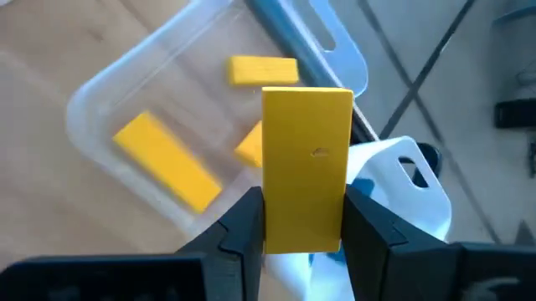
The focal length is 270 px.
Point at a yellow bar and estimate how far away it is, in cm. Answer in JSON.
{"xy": [306, 112], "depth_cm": 8.1}
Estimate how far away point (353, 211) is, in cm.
8.3
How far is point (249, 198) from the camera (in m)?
0.093
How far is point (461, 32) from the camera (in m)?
2.183
